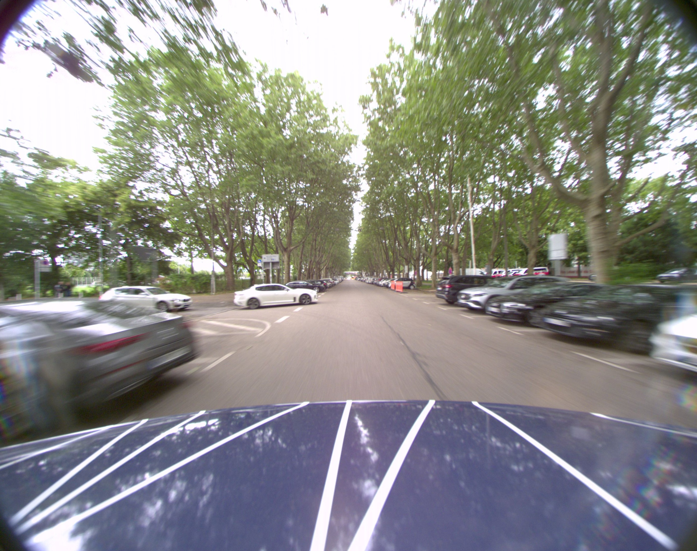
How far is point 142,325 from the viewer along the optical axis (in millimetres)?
3719

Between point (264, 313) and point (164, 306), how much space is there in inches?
221

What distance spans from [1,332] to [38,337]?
1.50 feet

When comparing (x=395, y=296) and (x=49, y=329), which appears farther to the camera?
(x=395, y=296)

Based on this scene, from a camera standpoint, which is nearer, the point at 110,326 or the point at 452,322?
the point at 110,326

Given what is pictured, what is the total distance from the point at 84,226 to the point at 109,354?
33.7 m

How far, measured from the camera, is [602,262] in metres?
9.76

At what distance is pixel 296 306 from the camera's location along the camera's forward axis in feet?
50.1

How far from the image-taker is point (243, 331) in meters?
8.21

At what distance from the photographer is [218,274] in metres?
29.0

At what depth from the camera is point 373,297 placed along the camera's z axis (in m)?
18.7

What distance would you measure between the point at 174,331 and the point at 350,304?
37.8 ft

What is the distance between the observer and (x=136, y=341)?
9.89 ft

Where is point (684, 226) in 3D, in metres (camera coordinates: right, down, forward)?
(36.23, -5.54, 26.49)

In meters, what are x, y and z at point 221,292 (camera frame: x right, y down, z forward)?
(-14.85, 1.60, 28.23)

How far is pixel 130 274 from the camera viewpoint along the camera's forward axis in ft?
81.8

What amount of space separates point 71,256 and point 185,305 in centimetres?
2717

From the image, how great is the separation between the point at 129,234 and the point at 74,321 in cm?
2525

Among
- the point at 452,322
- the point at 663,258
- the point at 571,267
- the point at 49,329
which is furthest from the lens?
the point at 571,267

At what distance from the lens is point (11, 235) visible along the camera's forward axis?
1886cm

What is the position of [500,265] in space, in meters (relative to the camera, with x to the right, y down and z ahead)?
(42.35, -3.69, 69.06)

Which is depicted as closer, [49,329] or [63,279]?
[49,329]

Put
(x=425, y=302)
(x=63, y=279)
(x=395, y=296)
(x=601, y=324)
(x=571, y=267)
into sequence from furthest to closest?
(x=571, y=267) → (x=63, y=279) → (x=395, y=296) → (x=425, y=302) → (x=601, y=324)
